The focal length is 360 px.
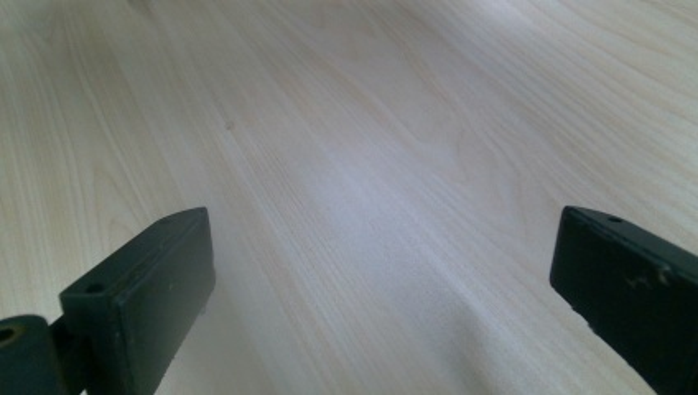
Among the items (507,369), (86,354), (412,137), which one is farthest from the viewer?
(412,137)

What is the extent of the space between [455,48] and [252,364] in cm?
20.6

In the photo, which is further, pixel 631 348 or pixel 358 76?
pixel 358 76

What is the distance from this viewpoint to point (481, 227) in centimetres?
16.7

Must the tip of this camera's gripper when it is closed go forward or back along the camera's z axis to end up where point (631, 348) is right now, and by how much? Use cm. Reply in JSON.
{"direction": "back", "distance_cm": 3.8}

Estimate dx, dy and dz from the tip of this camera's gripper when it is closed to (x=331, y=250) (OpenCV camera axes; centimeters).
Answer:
(-1.7, 1.9, 5.8)

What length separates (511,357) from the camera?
5.59 inches

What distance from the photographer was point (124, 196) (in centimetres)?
19.8

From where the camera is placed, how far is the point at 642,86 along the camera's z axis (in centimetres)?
19.2

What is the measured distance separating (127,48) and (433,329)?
0.902ft

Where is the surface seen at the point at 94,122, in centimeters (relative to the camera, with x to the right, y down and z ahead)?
(-16.2, -4.7, 22.6)

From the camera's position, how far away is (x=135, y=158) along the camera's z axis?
20.9cm

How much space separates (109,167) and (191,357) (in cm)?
12.5

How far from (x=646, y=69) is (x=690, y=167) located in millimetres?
62

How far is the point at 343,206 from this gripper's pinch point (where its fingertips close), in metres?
0.07

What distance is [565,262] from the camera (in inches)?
3.59

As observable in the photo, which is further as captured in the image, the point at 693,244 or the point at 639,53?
the point at 639,53

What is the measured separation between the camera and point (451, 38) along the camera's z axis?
0.733 ft

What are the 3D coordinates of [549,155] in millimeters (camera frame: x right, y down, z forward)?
(101, -21, 180)

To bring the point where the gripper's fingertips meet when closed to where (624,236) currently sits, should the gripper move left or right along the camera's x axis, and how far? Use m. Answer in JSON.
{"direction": "right", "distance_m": 0.049}

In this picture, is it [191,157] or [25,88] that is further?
[25,88]

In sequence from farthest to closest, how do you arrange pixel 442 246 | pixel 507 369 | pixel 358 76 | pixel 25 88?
pixel 25 88
pixel 358 76
pixel 442 246
pixel 507 369

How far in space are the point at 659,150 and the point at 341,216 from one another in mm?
159

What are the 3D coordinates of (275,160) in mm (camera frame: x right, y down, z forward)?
(-40, -20, 197)

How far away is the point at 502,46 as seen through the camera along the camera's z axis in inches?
8.48

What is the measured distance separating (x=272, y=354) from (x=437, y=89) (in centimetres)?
16.3

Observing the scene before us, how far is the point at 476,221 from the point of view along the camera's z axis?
169 millimetres
